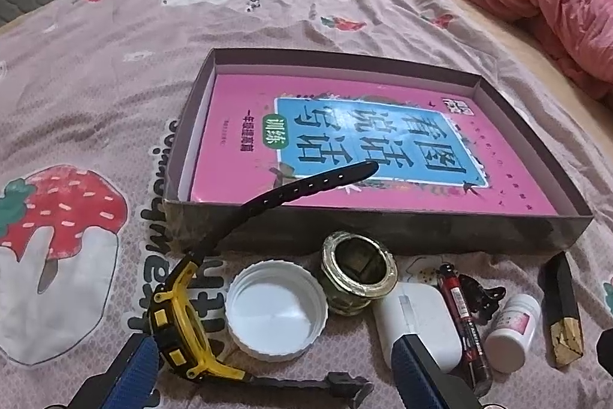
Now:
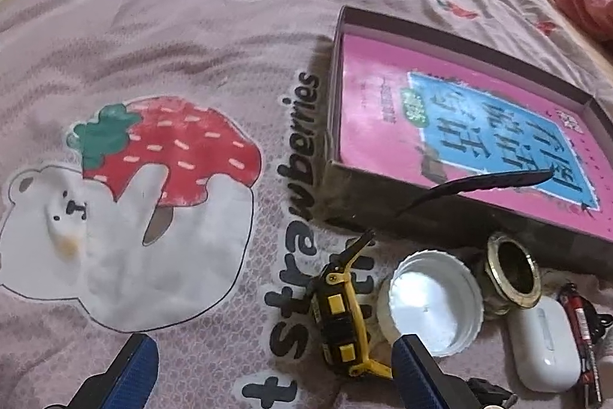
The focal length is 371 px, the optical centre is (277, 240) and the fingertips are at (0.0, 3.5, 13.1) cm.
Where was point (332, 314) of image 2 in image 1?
[158, 327]
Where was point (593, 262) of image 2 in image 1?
[483, 239]
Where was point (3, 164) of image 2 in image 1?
out of view
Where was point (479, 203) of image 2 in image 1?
[315, 209]
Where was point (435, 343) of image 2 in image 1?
[288, 344]
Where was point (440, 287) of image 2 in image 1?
[290, 293]
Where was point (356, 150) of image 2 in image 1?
[207, 185]
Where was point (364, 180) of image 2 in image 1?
[192, 211]
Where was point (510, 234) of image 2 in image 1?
[354, 230]
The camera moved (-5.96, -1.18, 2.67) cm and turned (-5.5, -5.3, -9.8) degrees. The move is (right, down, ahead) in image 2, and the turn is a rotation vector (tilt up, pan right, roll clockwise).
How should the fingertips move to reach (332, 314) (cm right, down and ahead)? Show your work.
Same point in image 1: (158, 327)
Lens distortion: small
With the camera's turn undone = (158, 327) rotated by (5.5, 5.3, 9.8) degrees = (187, 271)
Parallax in x = 187 - 332 = -145 px
Pixels from centre = 187 - 277 = -90 px
Depth = (focal length * move right - pixels from centre * move ahead) / parallax = (371 * (-5.96) - (-90) * 2.67) / (-145) = (-2211.16 - (-240.3)) / (-145) = -1970.86 / (-145) = 13.6 cm
Right of the camera = (x - centre x) * depth / focal length = (332 - 277) * 13.6 / 371 = 2.0 cm
Down from the camera = (y - centre y) * depth / focal length = (314 - 240) * 13.6 / 371 = 2.7 cm
Offset = (right, down, depth) - fingertips = (2.0, 2.7, 13.6) - (0.0, 3.5, 13.1) = (2.0, -0.8, 0.5) cm
Is that point where the fingertips would close? maybe
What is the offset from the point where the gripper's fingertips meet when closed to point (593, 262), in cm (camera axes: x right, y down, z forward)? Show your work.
Same point in image 1: (483, 239)
Lens distortion: too large to triangulate
Depth: about 17.5 cm
Right of the camera: about 20.5 cm
Down from the camera: about 1.4 cm
Offset = (right, down, depth) - fingertips = (20.5, 1.4, 17.5) - (0.0, 3.5, 13.1) = (20.5, -2.1, 4.4) cm
Is that point where the fingertips would close? no
